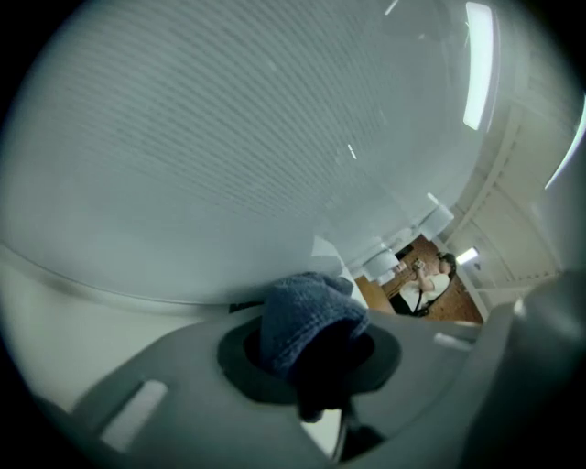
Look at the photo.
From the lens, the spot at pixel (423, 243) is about 3.3m away.
